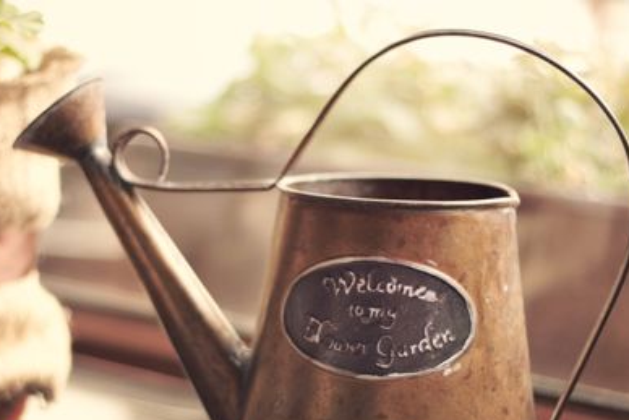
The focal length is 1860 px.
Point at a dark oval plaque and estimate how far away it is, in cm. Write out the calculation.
Location: (378, 317)
Edge pixels: (284, 310), (474, 325)
Size in pixels = sqrt((474 - 284)**2 + (325 - 310)**2) = 191 px
Real size ~ 7.9 cm
Depth = focal length * real size / size in pixels = 1860 * 7.9 / 191 = 76.9 cm
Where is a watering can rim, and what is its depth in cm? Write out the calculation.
Location: (386, 201)
Edge pixels: (276, 185), (519, 198)
Size in pixels = sqrt((519 - 276)**2 + (198 - 185)**2) = 243 px
Real size ~ 10.6 cm
Depth = focal length * real size / size in pixels = 1860 * 10.6 / 243 = 81.1 cm
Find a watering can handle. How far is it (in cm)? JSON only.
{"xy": [313, 132], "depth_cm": 82.3}
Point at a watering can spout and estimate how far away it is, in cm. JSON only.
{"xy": [151, 257], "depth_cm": 83.0}
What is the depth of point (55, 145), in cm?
82.2
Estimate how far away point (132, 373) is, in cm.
106.9
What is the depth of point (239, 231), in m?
1.090
